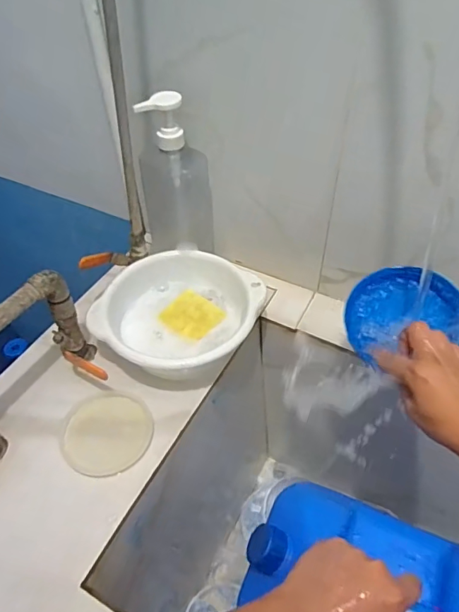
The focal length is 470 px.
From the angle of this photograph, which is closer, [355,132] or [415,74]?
[415,74]

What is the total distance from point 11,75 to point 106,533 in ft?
3.06

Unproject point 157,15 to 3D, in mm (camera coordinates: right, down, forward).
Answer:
(-88, -357, 578)

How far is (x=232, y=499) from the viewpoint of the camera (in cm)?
90.2

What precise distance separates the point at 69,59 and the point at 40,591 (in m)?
0.99

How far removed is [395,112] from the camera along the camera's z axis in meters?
0.51

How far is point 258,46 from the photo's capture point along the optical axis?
21.72 inches

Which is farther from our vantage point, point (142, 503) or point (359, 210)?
point (359, 210)

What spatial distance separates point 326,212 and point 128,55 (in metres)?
0.34

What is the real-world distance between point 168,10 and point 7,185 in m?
0.92

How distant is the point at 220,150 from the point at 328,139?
0.512 feet

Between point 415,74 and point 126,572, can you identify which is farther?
point 126,572

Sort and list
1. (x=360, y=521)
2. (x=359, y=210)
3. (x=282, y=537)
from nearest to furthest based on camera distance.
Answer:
(x=282, y=537)
(x=360, y=521)
(x=359, y=210)

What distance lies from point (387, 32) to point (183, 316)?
415mm

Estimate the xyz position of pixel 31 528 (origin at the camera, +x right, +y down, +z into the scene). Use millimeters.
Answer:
(-221, 248, 526)

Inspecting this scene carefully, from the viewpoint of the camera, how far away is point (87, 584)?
0.50 meters

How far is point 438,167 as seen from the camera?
531mm

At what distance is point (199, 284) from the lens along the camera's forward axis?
0.71 m

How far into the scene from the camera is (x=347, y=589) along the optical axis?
0.37 metres

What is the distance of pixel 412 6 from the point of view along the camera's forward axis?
44.3 centimetres

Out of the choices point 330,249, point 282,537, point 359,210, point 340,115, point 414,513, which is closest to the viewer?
point 282,537

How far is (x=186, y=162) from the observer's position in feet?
2.12

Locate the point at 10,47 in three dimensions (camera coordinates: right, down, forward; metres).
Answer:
(-0.445, -0.526, 0.959)
